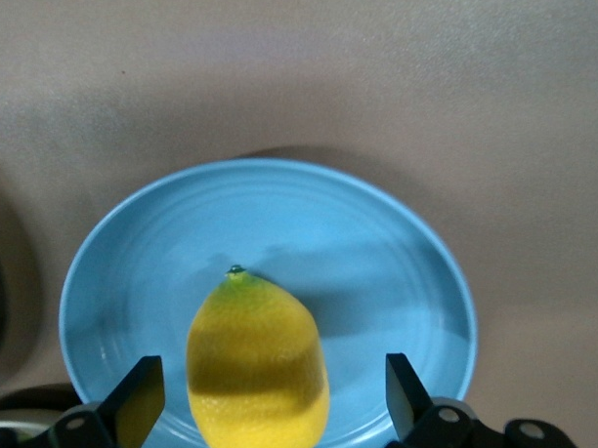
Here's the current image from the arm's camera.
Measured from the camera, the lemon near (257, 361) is 150 mm away.
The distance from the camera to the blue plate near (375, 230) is 172 mm.
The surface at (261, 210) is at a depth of 174 mm.
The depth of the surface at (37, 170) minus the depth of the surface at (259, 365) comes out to 32 mm.
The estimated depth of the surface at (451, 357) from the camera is 186 mm.
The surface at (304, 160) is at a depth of 174 mm.
